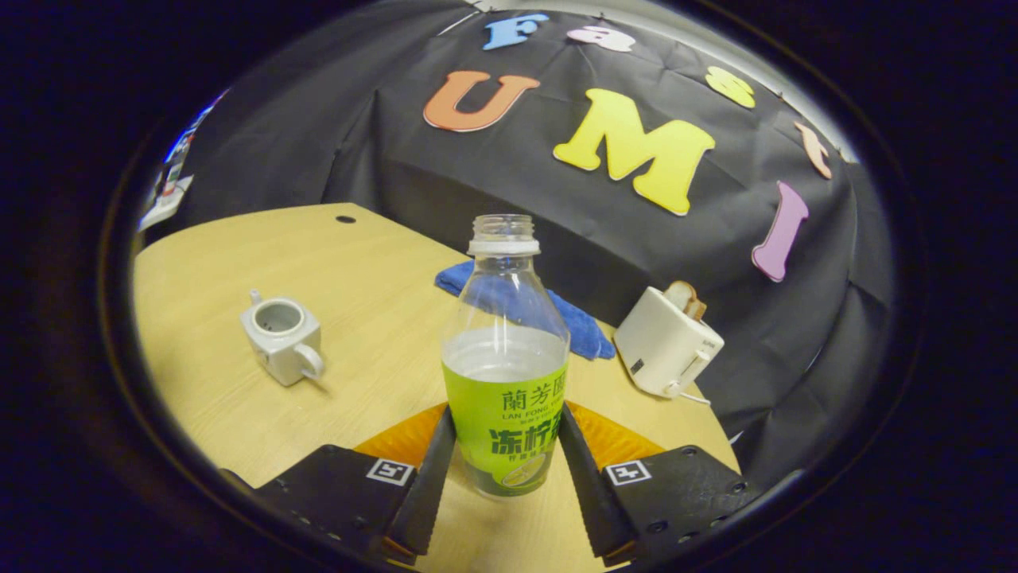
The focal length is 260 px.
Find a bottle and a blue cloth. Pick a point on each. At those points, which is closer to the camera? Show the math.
Bottle: pixel (507, 333), depth ≈ 10.8 cm
Blue cloth: pixel (592, 344), depth ≈ 44.2 cm
Compare the depths: 10.8 < 44.2
Answer: bottle
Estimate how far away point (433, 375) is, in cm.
24.9
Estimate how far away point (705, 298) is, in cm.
56.9
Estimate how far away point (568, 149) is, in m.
0.567
